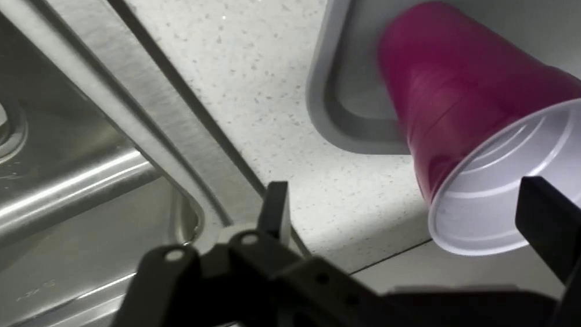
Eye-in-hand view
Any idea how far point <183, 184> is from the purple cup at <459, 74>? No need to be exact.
Close to 20 cm.

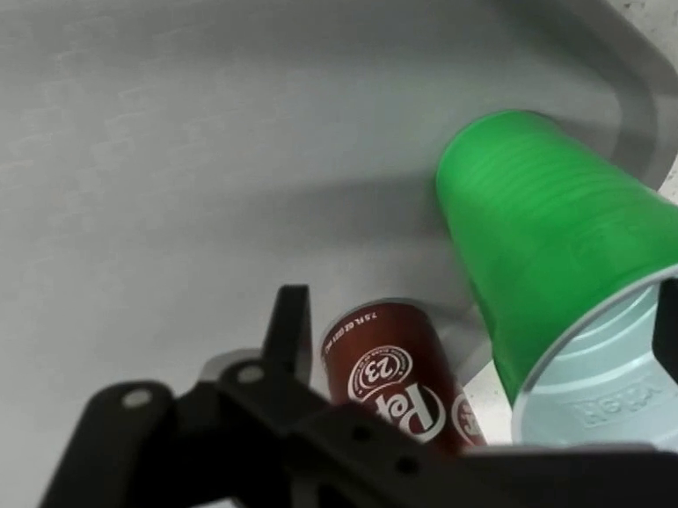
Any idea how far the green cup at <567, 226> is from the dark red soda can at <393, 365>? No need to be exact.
Close to 11 cm.

